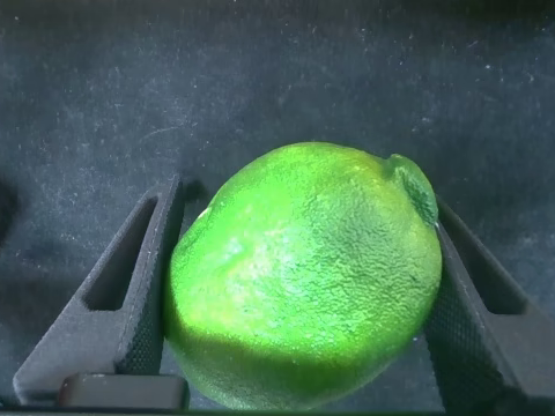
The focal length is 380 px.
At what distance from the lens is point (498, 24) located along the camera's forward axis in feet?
0.35

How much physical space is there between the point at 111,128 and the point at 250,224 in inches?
2.40

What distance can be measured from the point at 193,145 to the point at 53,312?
8.6cm

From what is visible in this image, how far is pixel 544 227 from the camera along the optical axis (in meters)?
0.12

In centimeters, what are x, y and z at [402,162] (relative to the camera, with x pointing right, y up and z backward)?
(3.1, 1.1, -9.5)

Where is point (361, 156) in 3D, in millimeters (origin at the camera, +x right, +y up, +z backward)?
(21, 13, -95)

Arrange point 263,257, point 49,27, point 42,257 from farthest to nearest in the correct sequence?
1. point 42,257
2. point 49,27
3. point 263,257

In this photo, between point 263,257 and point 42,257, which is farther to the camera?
point 42,257

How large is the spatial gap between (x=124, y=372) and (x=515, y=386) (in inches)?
2.86

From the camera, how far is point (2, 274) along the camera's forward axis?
13.2 centimetres

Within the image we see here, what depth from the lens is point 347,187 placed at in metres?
0.09

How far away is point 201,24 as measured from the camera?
0.11 metres

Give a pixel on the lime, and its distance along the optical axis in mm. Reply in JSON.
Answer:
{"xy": [305, 272], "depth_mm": 82}

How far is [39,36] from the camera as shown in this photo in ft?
0.35

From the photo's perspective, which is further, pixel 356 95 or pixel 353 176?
pixel 356 95

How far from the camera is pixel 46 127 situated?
4.51 inches

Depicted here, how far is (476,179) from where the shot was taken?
4.72 inches

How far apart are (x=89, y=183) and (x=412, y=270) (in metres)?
0.10
